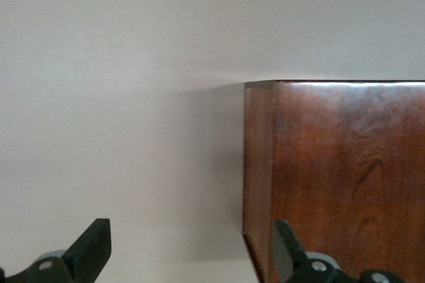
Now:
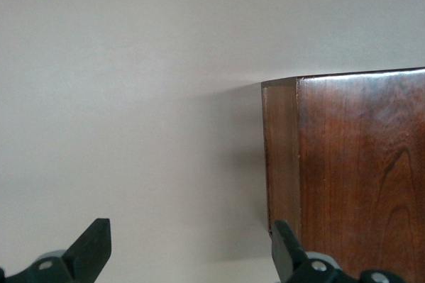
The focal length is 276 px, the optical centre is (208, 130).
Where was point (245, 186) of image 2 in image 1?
[221, 187]
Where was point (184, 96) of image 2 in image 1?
[165, 91]
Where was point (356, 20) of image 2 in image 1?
[344, 27]
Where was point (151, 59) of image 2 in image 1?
[133, 50]
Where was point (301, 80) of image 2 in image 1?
[280, 84]
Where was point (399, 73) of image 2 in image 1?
[379, 84]
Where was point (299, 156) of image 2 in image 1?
[273, 161]
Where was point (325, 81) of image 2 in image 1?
[304, 87]
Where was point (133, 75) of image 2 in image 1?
[113, 65]
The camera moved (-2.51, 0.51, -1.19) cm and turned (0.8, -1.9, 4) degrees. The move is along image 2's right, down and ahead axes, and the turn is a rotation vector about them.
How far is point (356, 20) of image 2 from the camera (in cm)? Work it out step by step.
Match in image 1: (344, 27)
Lens distortion: small
Without the rotation = (344, 27) rotated by (-0.8, 1.9, -4) degrees = (347, 20)
Parallax in x = 347 − 356 = -9 px, too small to triangulate
Depth by eye ≈ 58.6 cm
